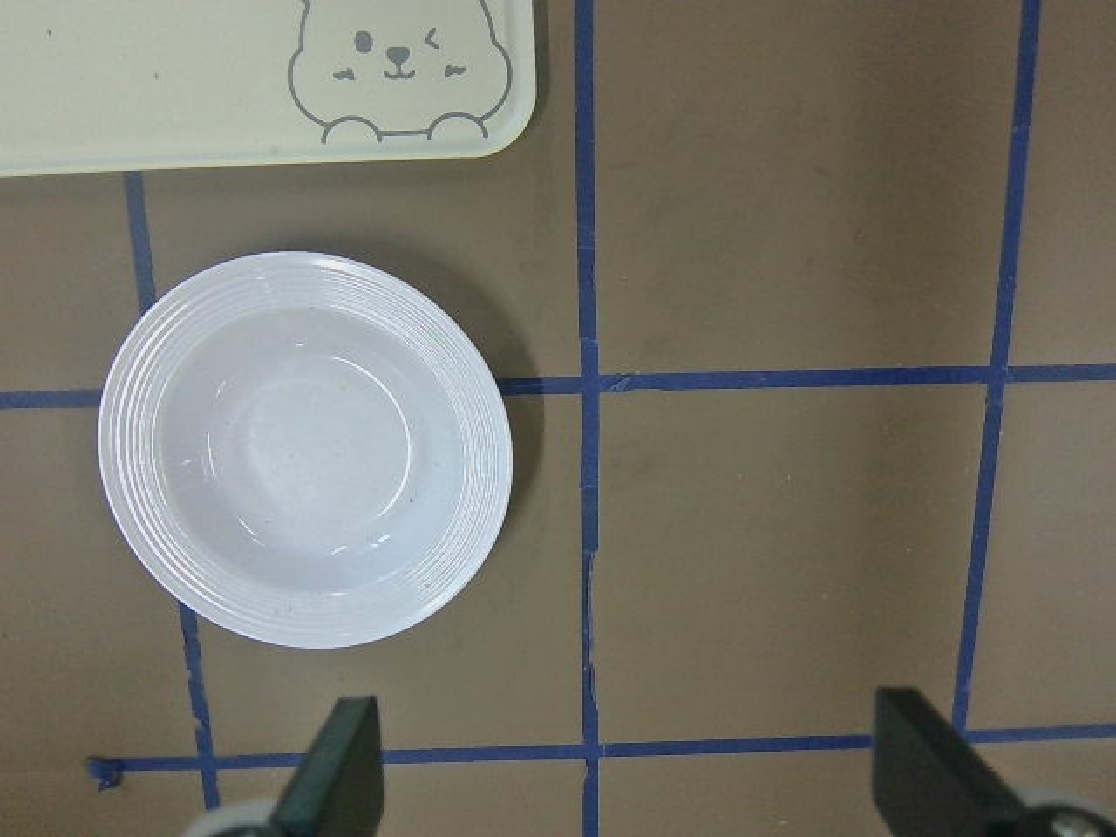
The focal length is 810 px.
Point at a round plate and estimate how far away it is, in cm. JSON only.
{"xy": [304, 440], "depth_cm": 46.4}
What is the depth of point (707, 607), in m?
0.502
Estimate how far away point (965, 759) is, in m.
0.119
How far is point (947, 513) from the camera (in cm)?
49.1
